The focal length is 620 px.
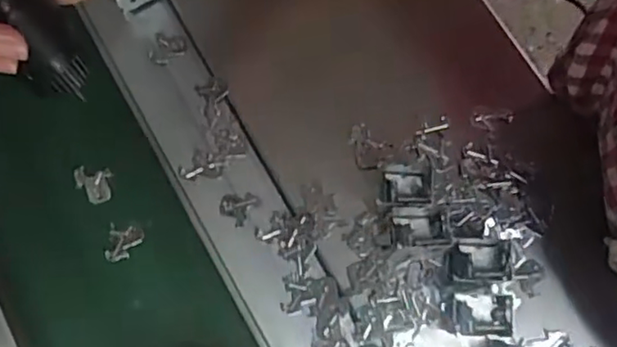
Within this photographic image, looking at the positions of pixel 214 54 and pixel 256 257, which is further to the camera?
pixel 214 54

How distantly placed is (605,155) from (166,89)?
0.818ft

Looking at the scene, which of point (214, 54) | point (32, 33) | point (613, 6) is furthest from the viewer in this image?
point (214, 54)

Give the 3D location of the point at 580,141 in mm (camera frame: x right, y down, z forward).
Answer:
(177, -21, 407)

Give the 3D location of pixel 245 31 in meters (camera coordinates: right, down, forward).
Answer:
(-0.053, -0.118, 0.521)

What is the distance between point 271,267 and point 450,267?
0.10 m

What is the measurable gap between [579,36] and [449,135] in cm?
8.9

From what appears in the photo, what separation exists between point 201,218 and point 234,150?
0.04 meters

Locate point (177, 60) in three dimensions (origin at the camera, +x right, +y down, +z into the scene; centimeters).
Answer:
(-8.1, -7.0, 38.5)

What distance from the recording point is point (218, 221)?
1.181ft

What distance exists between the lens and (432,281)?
1.121 ft

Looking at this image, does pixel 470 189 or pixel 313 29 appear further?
pixel 313 29

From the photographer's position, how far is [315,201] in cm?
35.9

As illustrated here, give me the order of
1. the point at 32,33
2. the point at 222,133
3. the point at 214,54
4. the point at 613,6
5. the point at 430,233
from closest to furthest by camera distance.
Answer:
the point at 32,33, the point at 613,6, the point at 430,233, the point at 222,133, the point at 214,54

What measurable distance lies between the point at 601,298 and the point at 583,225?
0.154 feet

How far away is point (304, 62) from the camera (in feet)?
1.88

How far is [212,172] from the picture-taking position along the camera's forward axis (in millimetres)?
367

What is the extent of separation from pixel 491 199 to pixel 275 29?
0.26 metres

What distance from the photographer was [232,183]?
367 mm

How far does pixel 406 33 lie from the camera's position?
0.57 m

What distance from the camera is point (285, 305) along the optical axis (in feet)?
1.15

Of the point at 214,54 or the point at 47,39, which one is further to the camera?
the point at 214,54

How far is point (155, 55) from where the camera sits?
1.276 ft
